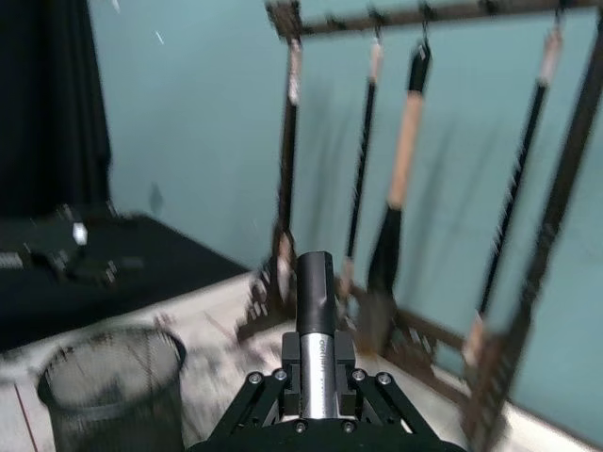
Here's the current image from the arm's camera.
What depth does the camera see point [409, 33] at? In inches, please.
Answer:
15.0 inches or so.
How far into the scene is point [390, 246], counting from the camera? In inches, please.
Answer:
Point [390, 246] sits about 11.4 inches away.
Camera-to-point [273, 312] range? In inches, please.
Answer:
Roughly 17.4 inches.
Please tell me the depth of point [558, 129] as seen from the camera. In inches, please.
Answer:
Point [558, 129] sits about 12.2 inches away.
